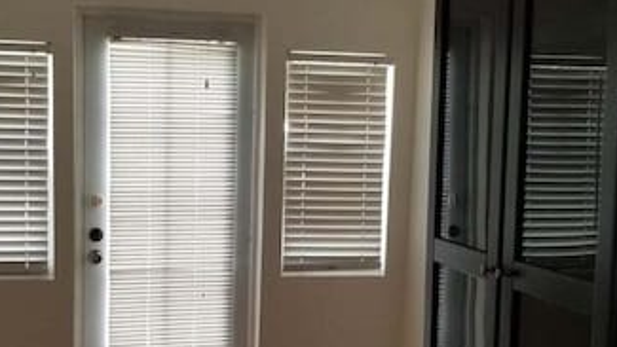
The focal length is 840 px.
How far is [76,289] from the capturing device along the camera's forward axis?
3668mm

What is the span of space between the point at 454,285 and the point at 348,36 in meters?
1.83

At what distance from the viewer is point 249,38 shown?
3.88 m

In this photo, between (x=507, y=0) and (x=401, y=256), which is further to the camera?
(x=401, y=256)

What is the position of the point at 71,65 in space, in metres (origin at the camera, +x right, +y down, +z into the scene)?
(-1.01, -0.46, 3.56)

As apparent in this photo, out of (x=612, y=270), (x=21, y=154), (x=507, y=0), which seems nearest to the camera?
(x=612, y=270)

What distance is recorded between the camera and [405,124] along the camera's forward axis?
3958 millimetres

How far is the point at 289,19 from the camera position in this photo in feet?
12.5

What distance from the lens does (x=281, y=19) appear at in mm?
3810

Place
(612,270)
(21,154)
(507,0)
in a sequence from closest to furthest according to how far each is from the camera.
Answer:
(612,270)
(507,0)
(21,154)

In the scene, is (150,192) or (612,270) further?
(150,192)

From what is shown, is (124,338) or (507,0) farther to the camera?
(124,338)

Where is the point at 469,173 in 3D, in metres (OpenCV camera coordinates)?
(0.42, 0.00, 2.26)

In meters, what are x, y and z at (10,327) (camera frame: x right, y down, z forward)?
(-1.30, 0.67, 3.57)

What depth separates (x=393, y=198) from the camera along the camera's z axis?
396 cm

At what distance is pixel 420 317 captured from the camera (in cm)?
385

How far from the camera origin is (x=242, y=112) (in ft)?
12.8

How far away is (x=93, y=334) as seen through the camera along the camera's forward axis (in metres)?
3.77

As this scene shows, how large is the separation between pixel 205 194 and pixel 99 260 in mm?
571

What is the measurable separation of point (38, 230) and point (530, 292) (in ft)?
7.76

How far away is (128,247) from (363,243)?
1101 mm

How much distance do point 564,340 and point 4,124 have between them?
8.50ft

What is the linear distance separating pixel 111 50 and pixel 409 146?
4.69 ft
